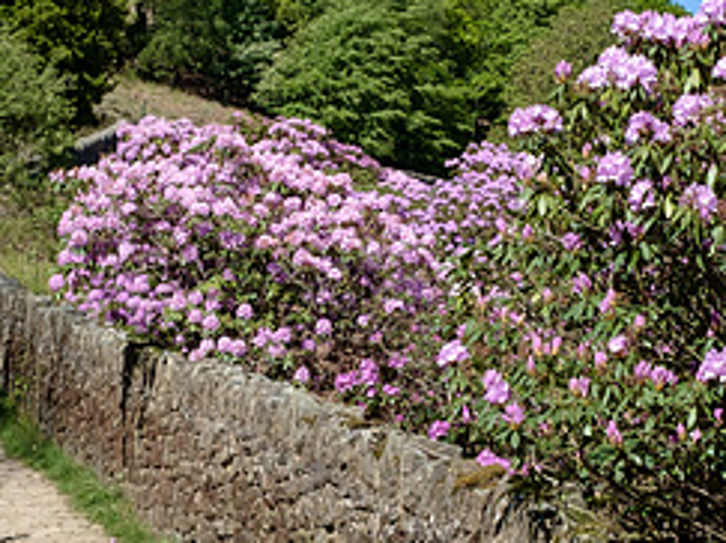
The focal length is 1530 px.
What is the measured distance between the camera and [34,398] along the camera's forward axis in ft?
69.2

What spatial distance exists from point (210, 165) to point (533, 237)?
10.2 m

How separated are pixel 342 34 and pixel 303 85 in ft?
10.6

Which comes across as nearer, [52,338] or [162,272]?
[162,272]

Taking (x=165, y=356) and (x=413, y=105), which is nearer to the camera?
(x=165, y=356)

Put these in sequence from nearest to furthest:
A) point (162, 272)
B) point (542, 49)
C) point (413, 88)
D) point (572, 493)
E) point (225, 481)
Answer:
point (572, 493) < point (225, 481) < point (162, 272) < point (542, 49) < point (413, 88)

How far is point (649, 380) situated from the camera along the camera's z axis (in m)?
6.46

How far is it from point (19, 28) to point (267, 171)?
4022 cm

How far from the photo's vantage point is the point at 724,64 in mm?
6575

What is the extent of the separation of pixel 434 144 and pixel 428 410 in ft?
214

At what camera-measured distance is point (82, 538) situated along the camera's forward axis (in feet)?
52.6

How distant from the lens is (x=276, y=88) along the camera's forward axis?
250 ft

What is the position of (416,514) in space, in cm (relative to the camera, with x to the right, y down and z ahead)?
(36, 163, 1017)

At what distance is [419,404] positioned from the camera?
1463cm

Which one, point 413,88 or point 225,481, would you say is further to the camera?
point 413,88

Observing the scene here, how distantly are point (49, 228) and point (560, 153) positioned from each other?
2809cm

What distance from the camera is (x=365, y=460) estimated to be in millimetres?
11044

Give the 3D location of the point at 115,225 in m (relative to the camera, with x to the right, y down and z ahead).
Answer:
(-2.82, -0.52, 17.49)

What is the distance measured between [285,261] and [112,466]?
3.32 metres

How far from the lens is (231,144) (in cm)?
1738

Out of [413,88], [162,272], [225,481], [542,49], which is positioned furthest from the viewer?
[413,88]

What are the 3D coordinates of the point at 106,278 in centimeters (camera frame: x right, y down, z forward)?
(-298, 9, 1784)

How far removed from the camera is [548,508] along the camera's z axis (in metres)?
8.59
